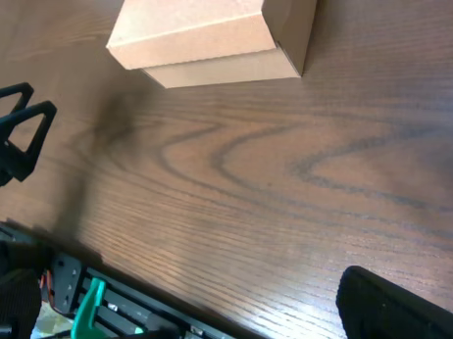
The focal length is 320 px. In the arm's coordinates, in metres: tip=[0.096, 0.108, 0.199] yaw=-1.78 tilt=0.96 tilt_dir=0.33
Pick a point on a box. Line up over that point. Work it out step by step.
Box: at (198, 42)
Spot straight below the gripper: (341, 292)
Offset right in the picture ≈ -0.075 m
Offset up in the picture ≈ 0.223 m
Picture right, in the arm's axes = (cos(yaw), sin(yaw)) = (cos(-1.78), sin(-1.78)) = (-0.208, -0.978)
Picture up, in the arm's axes = (-sin(yaw), cos(yaw)) = (0.978, -0.208)
Move = offset right × picture right + offset up × picture up = -0.075 × (-0.208, -0.978) + 0.223 × (0.978, -0.208) = (0.234, 0.027) m
New position = tip + move = (0.096, 0.108) + (0.234, 0.027) = (0.330, 0.135) m
Length of the move = √(0.234² + 0.027²) = 0.236 m
Lined up before moving (within 0.02 m)? 0.236 ≥ 0.02, so no
